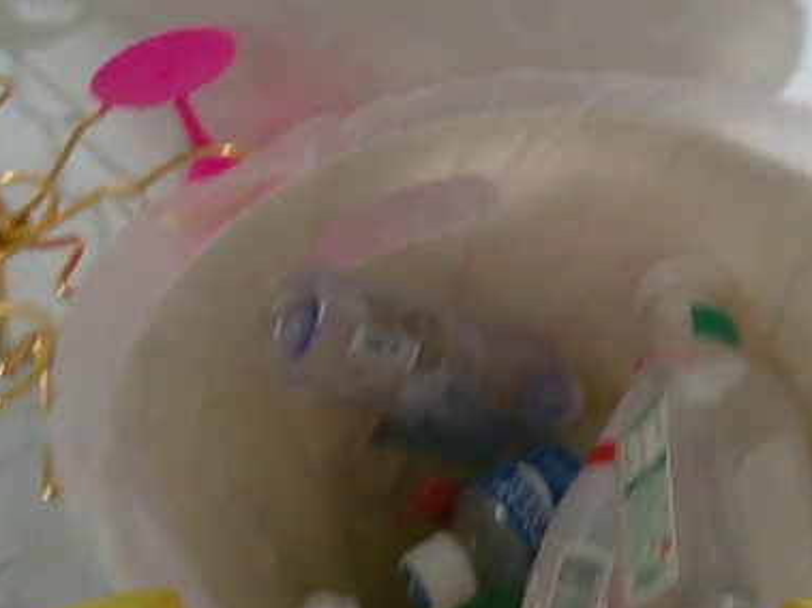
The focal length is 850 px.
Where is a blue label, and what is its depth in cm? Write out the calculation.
Location: (525, 487)
Opposite edges: (501, 519), (574, 458)
Apparent size = √((574 - 501)² + (519 - 458)²) = 95 px
Real size ≈ 4.4 cm
Distance from the camera = focal length × real size / apparent size = 850 × 4.4 / 95 = 39.4 cm
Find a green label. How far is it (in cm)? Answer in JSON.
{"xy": [643, 450], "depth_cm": 29.9}
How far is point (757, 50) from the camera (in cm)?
41.9
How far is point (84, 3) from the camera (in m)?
0.469
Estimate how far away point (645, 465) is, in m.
0.294
